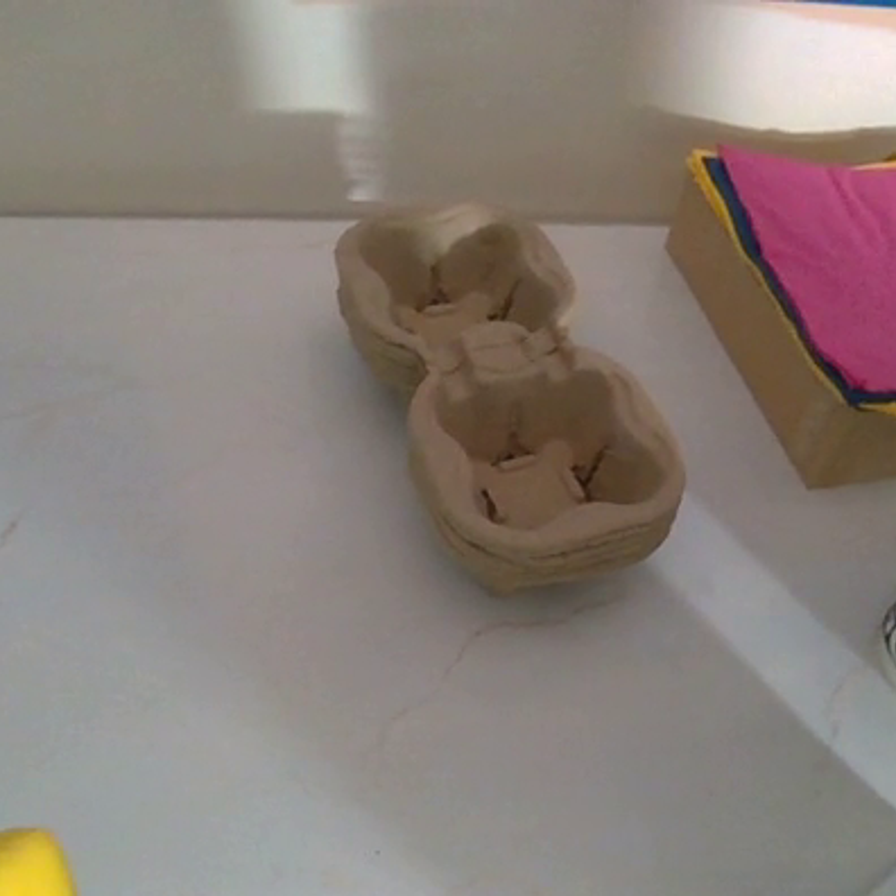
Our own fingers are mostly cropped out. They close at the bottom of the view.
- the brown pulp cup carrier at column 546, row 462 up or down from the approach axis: Down
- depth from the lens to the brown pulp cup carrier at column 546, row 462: 40.7 centimetres
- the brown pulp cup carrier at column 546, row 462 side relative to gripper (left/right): Right
